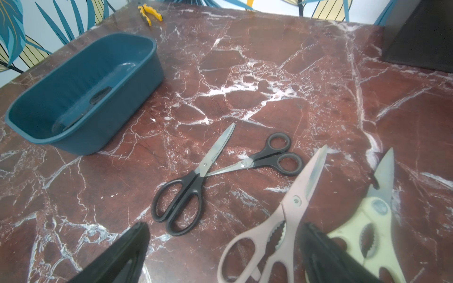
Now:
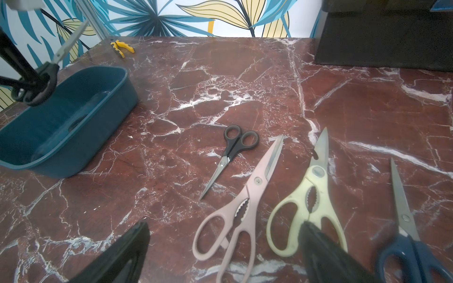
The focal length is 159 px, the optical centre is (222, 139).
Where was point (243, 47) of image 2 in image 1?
[289, 27]
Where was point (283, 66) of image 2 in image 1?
[339, 58]
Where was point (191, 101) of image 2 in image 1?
[222, 88]
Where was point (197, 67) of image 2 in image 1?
[232, 47]
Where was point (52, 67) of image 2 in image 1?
moved
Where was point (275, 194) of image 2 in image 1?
[318, 222]
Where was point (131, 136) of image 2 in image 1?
[154, 119]
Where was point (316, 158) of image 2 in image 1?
[377, 188]
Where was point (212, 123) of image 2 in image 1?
[246, 118]
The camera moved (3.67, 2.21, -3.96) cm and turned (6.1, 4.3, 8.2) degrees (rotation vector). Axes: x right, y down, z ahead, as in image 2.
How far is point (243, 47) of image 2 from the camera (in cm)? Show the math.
In image 1: (289, 27)
Lens distortion: small, but non-square pixels can throw off triangulation
Depth ~ 46.7 cm
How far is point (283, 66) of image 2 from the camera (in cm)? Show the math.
In image 1: (339, 58)
Lens distortion: small, but non-square pixels can throw off triangulation
Depth ~ 38.6 cm
